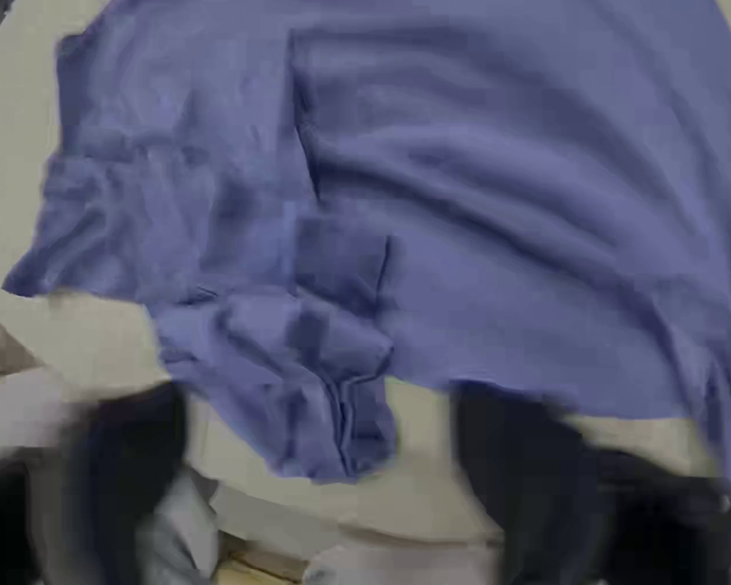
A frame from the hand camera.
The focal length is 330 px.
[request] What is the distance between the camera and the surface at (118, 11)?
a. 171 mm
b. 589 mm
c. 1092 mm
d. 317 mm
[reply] a. 171 mm
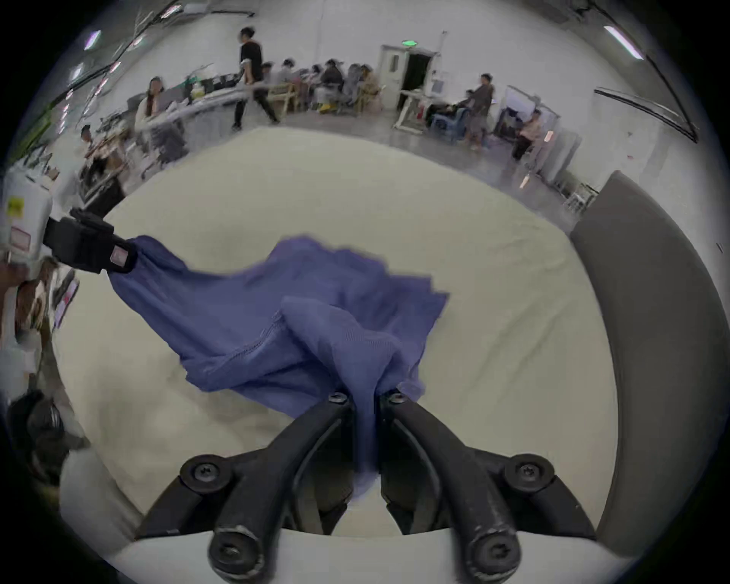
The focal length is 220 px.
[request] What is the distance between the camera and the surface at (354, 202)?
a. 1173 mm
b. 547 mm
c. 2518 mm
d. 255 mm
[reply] b. 547 mm
